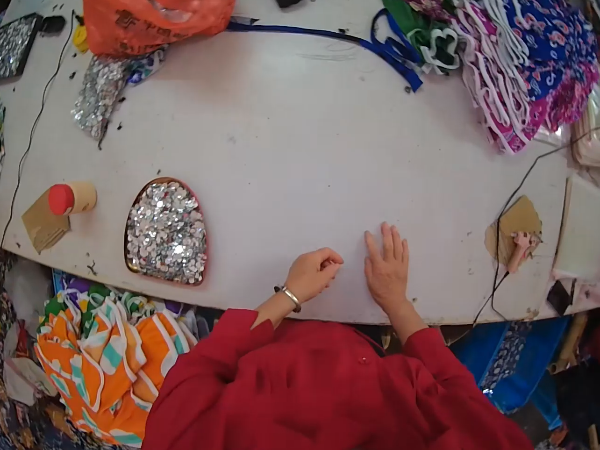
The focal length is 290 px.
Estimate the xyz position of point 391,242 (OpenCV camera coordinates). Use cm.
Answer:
(17.9, 3.6, 54.2)

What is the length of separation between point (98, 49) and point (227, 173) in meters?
0.40

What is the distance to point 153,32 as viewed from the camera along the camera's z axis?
1.189 feet

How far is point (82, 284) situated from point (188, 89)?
609 mm

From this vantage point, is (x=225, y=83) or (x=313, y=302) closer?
(x=225, y=83)

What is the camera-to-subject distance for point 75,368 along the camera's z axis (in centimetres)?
40.5

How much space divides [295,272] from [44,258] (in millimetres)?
674

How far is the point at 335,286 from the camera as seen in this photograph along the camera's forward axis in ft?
1.92

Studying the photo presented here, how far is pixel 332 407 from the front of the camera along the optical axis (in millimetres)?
200

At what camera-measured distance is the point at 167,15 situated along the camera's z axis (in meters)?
0.34

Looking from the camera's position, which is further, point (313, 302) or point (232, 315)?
point (313, 302)

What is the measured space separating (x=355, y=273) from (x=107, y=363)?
52.7 centimetres

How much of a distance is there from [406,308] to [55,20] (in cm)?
113.9

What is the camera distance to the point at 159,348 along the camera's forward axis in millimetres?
448

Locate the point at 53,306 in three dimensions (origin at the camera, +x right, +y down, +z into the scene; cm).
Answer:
(-69.6, 24.5, 56.9)

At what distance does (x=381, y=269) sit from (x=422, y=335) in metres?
0.15

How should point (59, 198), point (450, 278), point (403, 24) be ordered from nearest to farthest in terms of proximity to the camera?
point (59, 198)
point (403, 24)
point (450, 278)

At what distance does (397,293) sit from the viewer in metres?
0.50

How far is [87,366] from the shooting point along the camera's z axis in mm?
398

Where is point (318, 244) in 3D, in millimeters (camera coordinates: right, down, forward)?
(36, 38, 564)

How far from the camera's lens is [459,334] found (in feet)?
2.78

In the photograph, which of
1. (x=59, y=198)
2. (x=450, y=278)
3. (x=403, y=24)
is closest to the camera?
(x=59, y=198)
